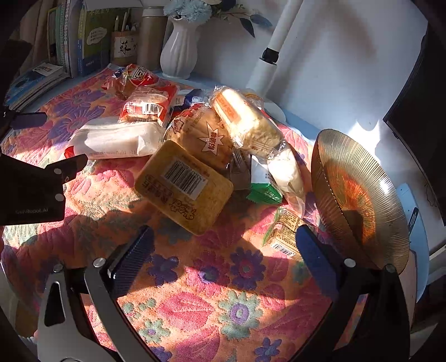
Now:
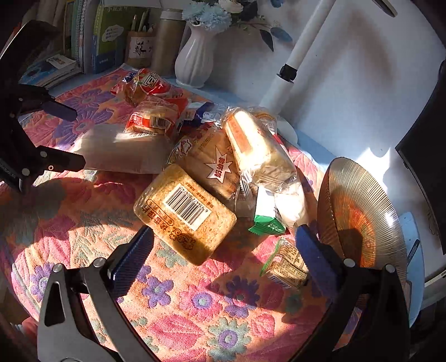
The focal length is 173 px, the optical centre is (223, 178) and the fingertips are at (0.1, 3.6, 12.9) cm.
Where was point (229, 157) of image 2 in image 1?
[220, 131]
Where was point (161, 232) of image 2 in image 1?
[162, 206]
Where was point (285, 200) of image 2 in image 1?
[278, 165]
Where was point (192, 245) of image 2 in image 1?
[193, 214]
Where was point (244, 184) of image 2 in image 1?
[237, 155]
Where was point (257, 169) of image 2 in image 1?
[247, 134]
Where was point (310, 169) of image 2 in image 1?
[300, 144]
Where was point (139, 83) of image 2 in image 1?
[128, 77]
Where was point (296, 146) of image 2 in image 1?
[284, 124]
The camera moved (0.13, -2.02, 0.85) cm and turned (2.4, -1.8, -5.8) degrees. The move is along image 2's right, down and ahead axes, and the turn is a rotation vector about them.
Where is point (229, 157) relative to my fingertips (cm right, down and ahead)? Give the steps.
In image 1: (220, 131)
Lens distortion: small
With the camera's turn undone = (220, 131) rotated by (-2.4, 1.8, 5.8) degrees = (230, 139)
Shift in y = 139 - 157 = -18 px
Pixels from centre = 139 - 178 = -39 px
Depth = (focal length * move down - pixels from centre * move ahead) / shift = (173 * (-2.02) - (-39) * 0.85) / (-18) = (-349.46 - (-33.15)) / (-18) = -316.31 / (-18) = 17.6 cm
Right of the camera = (x - centre x) * depth / focal length = (229 - 223) * 17.6 / 173 = 0.6 cm
Down from the camera = (y - centre y) * depth / focal length = (157 - 178) * 17.6 / 173 = -2.1 cm
From the fingertips = (right, down, depth) - fingertips = (0.6, -2.1, 17.6) - (0.1, 3.6, 12.9) = (0.5, -5.7, 4.7) cm
Between the fingers? no
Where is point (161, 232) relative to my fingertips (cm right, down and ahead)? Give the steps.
In image 1: (162, 206)
Lens distortion: too large to triangulate
Depth by eye: about 12.7 cm
Right of the camera: about -4.9 cm
Down from the camera: about 4.3 cm
From the fingertips = (right, down, depth) - fingertips = (-4.9, 4.3, 12.7) - (0.1, 3.6, 12.9) = (-5.0, 0.7, -0.2) cm
Between the fingers? no
